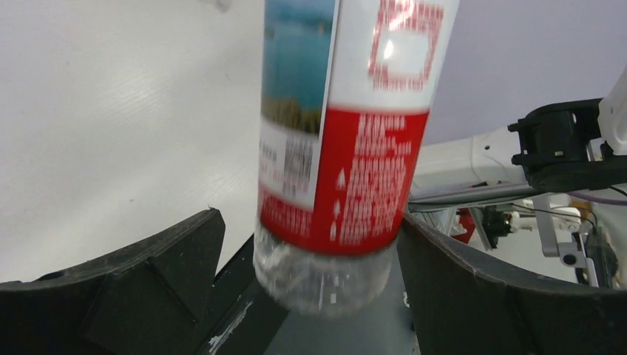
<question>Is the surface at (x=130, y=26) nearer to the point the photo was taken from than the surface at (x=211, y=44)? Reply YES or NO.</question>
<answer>YES</answer>
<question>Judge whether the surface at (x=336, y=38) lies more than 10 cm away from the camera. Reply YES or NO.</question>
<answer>NO</answer>
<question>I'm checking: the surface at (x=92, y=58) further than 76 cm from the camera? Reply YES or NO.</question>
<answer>NO</answer>
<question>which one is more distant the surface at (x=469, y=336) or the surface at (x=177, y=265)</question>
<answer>the surface at (x=177, y=265)</answer>
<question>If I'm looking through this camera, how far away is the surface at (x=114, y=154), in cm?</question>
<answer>36.9 cm</answer>
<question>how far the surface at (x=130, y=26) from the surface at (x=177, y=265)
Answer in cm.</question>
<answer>42.5 cm</answer>
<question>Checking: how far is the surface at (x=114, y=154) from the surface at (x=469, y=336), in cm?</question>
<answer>40.6 cm</answer>
